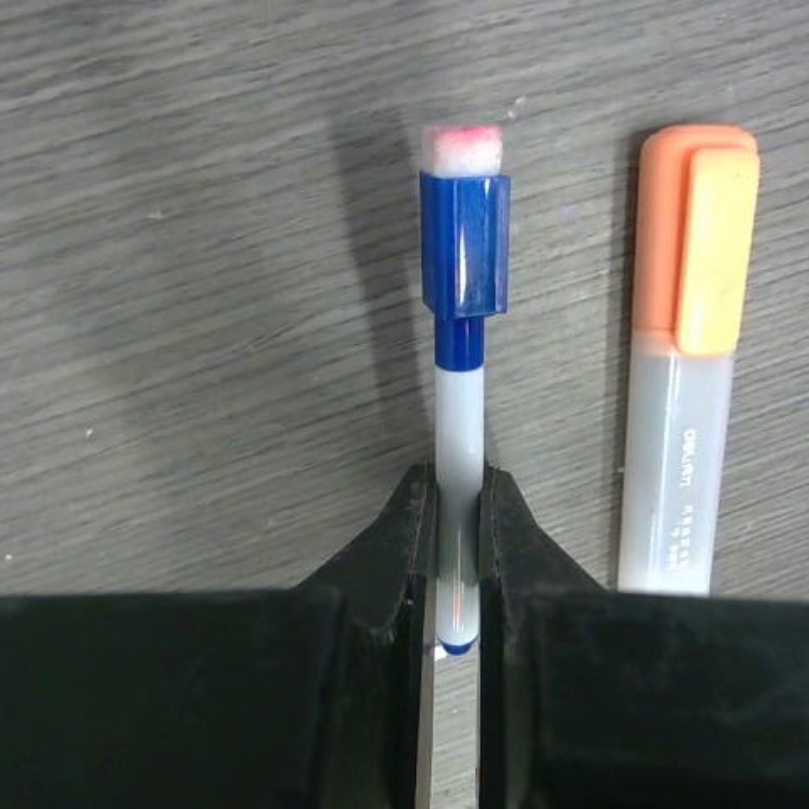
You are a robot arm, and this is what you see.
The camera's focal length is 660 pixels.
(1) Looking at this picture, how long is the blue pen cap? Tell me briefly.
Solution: around 0.8 inches
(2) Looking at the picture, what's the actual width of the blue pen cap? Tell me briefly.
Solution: The blue pen cap: about 0.5 inches.
